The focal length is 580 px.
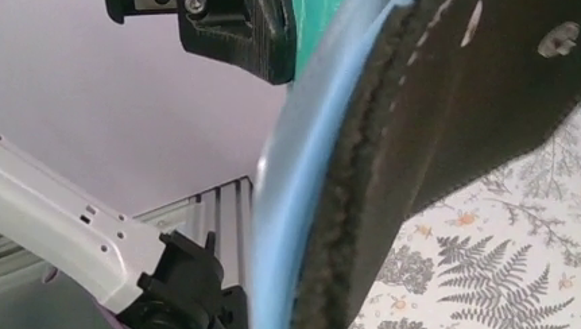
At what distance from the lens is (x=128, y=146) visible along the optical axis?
75.9 centimetres

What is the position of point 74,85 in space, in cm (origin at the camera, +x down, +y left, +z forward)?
(-9.5, 26.2, 70.3)

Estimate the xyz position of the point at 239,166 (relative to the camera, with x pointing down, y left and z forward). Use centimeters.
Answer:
(0.4, 7.1, 79.6)

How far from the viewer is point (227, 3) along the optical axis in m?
0.182

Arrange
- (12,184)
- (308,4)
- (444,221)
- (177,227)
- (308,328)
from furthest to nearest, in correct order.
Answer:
(177,227) > (444,221) > (12,184) > (308,4) > (308,328)

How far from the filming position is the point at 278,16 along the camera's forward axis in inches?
5.14

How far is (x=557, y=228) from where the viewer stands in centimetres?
54.3

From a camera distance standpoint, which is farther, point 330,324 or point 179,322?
point 179,322

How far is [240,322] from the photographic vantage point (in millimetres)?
566

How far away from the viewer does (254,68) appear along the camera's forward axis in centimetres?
15.0

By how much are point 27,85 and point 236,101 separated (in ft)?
0.830

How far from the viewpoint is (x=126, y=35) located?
26.61 inches

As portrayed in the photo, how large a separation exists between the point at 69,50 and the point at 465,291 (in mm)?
510

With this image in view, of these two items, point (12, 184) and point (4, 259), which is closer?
point (12, 184)

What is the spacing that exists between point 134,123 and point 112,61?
0.283 feet

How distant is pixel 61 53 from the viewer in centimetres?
67.9

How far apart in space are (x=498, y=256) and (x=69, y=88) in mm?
523

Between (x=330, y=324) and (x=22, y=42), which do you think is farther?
(x=22, y=42)

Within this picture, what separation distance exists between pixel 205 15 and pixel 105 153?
24.31 inches

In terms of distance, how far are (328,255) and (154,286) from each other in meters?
0.395

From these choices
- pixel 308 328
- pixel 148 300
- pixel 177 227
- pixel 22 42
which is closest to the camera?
pixel 308 328

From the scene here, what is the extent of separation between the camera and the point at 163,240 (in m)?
0.472

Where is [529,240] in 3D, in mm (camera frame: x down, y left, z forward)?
(72, -224, 544)
